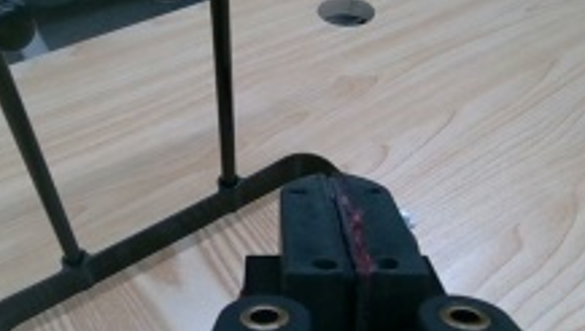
Quick one: point (173, 278) or point (114, 162), which is farther out from the camera?
=> point (114, 162)
Checking: how far is the posts @ (222, 57) from my camera right now in cm?
=> 26.0 centimetres
Estimate the distance between the camera and point (128, 211). (in cm)
=> 34.4 centimetres
Between point (128, 211) and the posts @ (222, 57), what's the distance in cm?
=> 13.0 centimetres
From where this photo was taken, how far away is point (9, 321) in cm?
=> 27.0 centimetres
Guess how far point (241, 321) is from the lens. (in cm)
=> 6.9 centimetres
What is the distance between the camera and point (93, 195) in cm?
=> 35.2 centimetres
